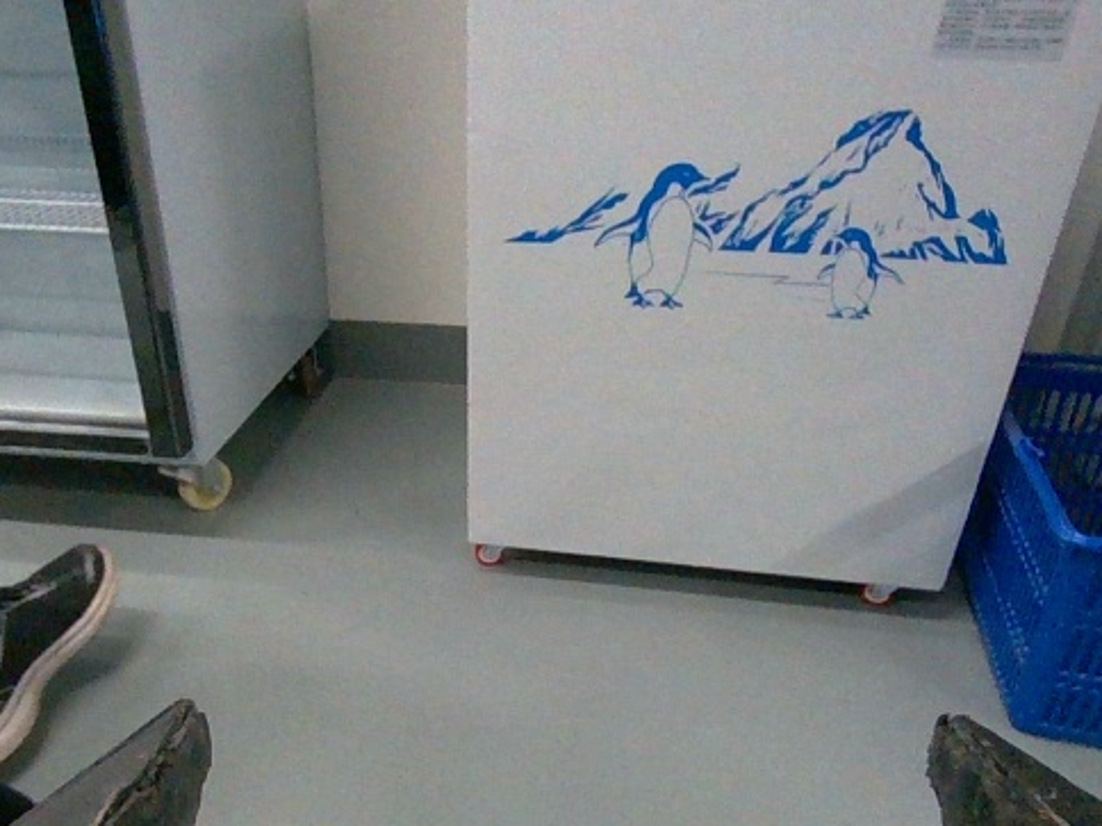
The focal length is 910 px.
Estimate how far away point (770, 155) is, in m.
0.729
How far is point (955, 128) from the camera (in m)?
0.695
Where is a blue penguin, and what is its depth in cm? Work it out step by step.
Pixel: (854, 274)
Edge pixels: (827, 245), (868, 302)
Size in pixels = √((868 - 827)² + (302 - 245)²) = 70 px
Real size ≈ 6.2 cm
Depth = focal length · real size / size in pixels = 910 · 6.2 / 70 = 80.6 cm
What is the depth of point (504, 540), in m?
0.970
